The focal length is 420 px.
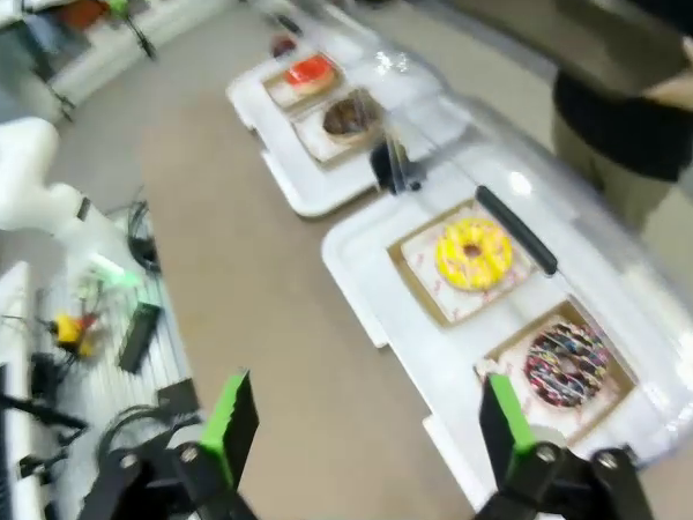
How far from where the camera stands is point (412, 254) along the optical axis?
1.713 ft

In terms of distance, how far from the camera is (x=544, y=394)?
1.244 feet

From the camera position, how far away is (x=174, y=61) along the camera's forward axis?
113.33 inches

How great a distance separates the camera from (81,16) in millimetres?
2638

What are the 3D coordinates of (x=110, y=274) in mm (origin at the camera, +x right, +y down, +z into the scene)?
(-531, 31, 838)

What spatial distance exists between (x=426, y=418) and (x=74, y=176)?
2958mm

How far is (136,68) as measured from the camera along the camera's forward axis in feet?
10.217

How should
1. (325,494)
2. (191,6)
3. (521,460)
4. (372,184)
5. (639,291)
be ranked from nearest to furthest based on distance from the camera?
(521,460) → (639,291) → (325,494) → (372,184) → (191,6)

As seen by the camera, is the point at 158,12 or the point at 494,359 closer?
the point at 494,359

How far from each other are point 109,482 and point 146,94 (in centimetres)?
329.8

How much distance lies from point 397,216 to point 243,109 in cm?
43.5

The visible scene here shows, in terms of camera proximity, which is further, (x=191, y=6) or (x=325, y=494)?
(x=191, y=6)

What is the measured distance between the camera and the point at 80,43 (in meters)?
2.826

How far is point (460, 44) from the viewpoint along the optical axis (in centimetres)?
222.3

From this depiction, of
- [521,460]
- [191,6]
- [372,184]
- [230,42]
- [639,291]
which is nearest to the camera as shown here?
[521,460]

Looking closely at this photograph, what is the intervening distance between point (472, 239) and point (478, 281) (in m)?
0.055

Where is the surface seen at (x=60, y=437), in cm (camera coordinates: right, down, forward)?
(-60.9, 37.6, 68.5)

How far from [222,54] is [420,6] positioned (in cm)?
146.5

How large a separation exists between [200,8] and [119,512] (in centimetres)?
411.9

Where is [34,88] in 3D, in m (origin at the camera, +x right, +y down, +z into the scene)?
(-2.789, -1.541, 2.757)

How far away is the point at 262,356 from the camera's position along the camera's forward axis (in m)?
0.529

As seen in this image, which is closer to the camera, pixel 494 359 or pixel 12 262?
pixel 494 359

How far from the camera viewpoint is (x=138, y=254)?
865mm
